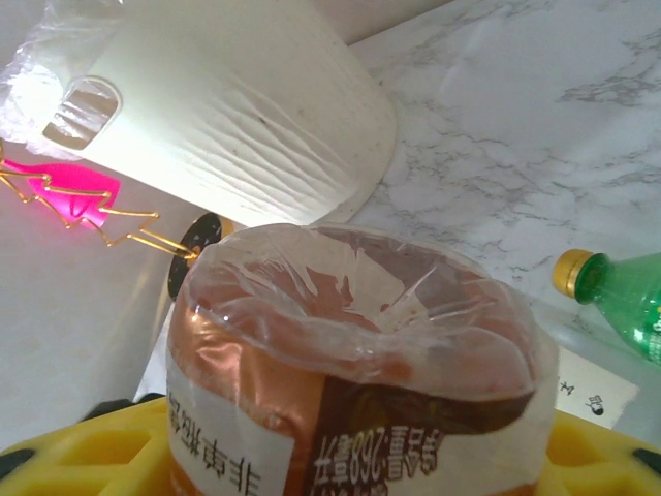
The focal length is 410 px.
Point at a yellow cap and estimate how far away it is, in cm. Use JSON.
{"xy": [568, 268], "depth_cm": 24.2}
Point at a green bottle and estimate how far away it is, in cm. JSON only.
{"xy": [623, 288], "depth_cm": 21.1}
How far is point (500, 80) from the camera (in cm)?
37.4
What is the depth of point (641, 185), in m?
0.261
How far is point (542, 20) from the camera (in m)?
0.365
